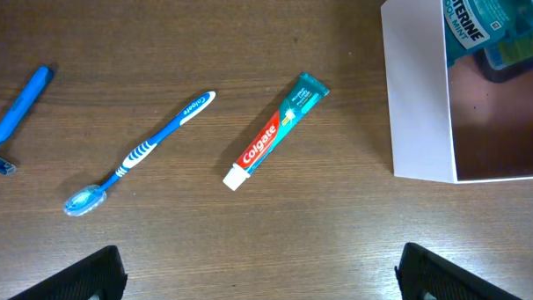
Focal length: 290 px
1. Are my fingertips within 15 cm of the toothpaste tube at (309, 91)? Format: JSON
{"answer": false}
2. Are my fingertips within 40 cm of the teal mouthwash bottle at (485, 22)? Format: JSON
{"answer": true}
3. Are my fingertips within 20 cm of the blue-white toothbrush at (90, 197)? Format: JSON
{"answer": false}
